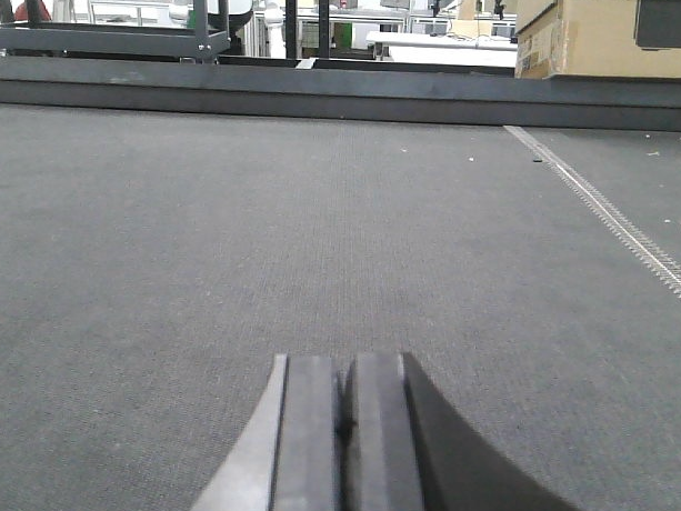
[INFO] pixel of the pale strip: 616,214
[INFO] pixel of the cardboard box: 604,37
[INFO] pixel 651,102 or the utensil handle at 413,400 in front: utensil handle not found
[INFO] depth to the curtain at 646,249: curtain not found
